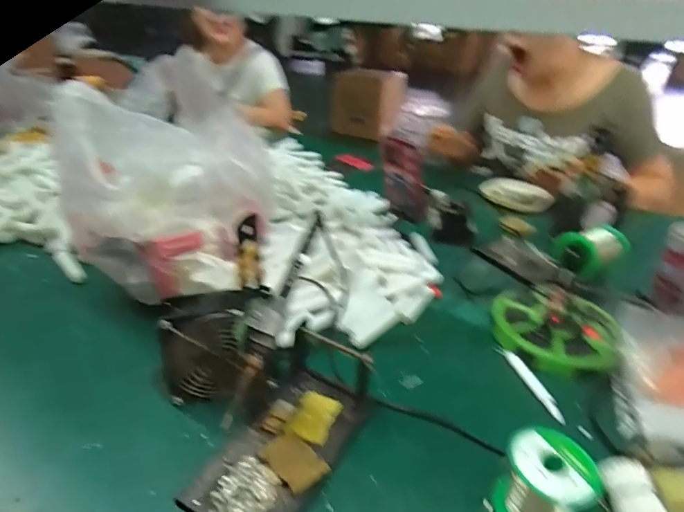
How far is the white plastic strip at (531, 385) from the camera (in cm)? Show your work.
Opposite edges: (501, 348), (565, 425)
True span ≈ 12.3 cm
Span in the image = √((565 − 501)² + (425 − 348)²) = 100 px
Focal length ≈ 450 px
Distance from the camera = focal length × true span / span in the image = 450 × 12.3 / 100 = 55.4 cm
